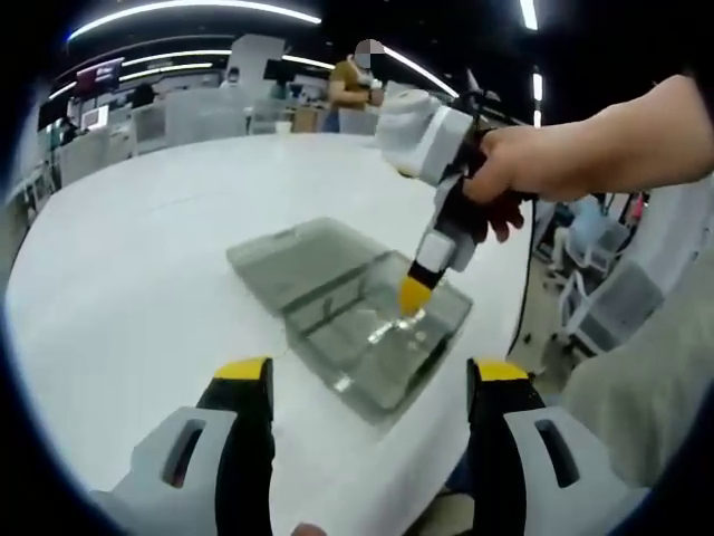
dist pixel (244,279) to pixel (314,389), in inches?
Around 5.0 in.
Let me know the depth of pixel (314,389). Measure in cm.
Around 17.7 cm.
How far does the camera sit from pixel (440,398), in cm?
Around 19.1 cm.
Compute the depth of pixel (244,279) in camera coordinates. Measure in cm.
Around 22.1 cm.
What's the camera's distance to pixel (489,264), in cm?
Around 42.0 cm.
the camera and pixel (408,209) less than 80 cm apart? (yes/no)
Yes.
